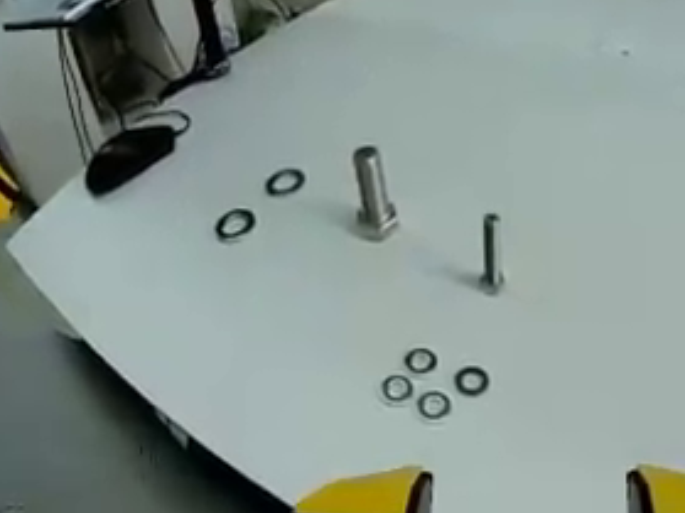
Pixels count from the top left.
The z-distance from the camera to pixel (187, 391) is 32.5 centimeters.
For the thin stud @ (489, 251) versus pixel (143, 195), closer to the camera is the thin stud @ (489, 251).
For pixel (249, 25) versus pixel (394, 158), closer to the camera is pixel (394, 158).
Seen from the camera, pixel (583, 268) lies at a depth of 32.2 centimeters.
